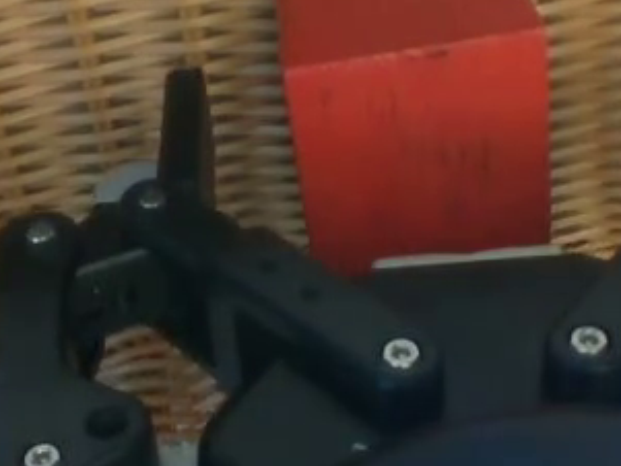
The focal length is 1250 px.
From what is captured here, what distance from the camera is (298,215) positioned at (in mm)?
314

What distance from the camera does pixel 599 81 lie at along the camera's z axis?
29.9 centimetres

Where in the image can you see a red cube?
(415, 102)

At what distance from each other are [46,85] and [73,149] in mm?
18

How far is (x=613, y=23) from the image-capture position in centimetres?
29.2

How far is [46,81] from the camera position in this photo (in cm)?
28.8

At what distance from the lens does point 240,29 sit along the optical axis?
0.285 m

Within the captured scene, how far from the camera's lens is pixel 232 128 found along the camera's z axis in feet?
0.979

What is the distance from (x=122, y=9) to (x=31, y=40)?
0.072ft

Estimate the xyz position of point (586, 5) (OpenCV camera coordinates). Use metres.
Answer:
(0.063, -0.052, 0.288)

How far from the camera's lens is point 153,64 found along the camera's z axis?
11.36 inches

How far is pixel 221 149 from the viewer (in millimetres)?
300

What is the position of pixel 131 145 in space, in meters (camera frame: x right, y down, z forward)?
(-0.043, -0.021, 0.300)
